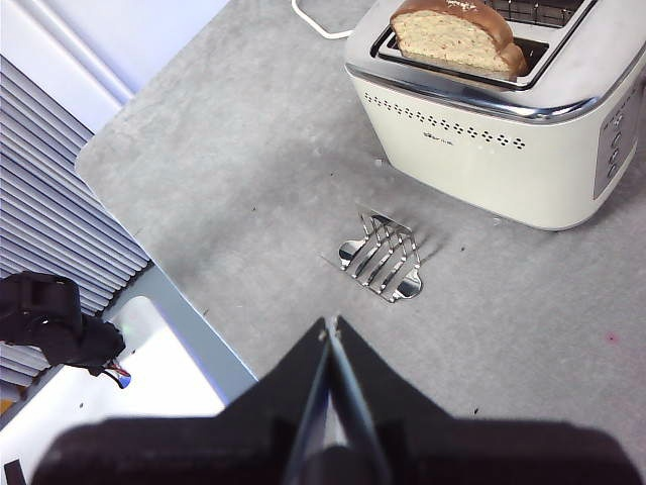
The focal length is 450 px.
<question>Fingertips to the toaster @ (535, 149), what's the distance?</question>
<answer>11.4 inches</answer>
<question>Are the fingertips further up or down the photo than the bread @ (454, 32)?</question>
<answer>Down</answer>
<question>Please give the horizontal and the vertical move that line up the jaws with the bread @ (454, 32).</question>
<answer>Right 3.6 inches, up 3.7 inches</answer>
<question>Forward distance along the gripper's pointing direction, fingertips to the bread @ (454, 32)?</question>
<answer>10.6 inches</answer>
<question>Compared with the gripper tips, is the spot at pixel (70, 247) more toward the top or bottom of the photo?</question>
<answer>Top</answer>
